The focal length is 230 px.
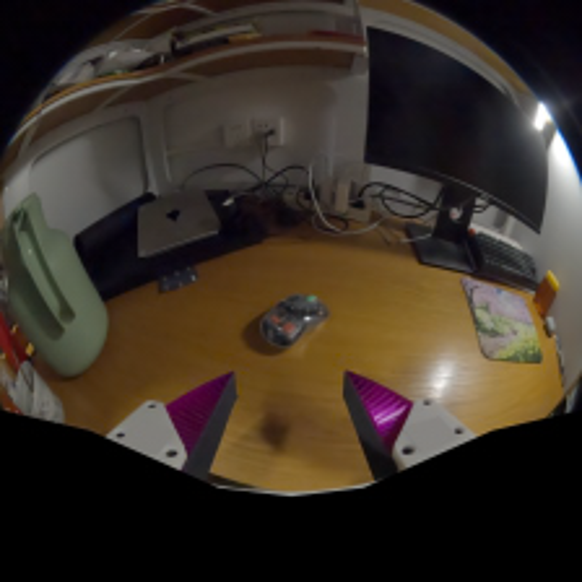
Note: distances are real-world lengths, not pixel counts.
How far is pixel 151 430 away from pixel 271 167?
2.257ft

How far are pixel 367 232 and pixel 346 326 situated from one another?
0.296 metres

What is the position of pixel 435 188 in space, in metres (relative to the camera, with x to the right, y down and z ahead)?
(0.454, -0.321, 0.556)

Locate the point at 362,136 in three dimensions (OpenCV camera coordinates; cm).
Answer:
(19.3, -41.8, 49.0)

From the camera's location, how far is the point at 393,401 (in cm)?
10.6

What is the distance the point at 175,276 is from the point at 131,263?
10.5 cm

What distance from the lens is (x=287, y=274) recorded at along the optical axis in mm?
392

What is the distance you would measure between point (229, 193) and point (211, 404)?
65.4cm

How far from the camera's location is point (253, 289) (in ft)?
1.190

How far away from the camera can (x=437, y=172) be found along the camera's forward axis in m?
0.310

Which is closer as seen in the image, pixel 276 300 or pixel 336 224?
pixel 276 300

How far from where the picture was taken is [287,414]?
0.722 feet

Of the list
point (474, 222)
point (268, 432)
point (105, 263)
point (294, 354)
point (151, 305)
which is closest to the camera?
point (268, 432)

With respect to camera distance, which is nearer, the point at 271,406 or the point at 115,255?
the point at 271,406

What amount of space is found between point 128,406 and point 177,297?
0.199m

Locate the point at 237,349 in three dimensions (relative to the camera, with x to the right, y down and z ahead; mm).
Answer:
(-69, 76, 281)

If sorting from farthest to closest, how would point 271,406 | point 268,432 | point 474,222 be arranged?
1. point 474,222
2. point 271,406
3. point 268,432

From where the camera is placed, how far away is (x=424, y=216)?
58.3cm

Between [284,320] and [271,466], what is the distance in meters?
0.177

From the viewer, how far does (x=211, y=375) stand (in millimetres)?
251

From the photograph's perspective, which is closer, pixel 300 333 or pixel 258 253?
pixel 300 333

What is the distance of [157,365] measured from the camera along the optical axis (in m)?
0.253

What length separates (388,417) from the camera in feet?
0.302
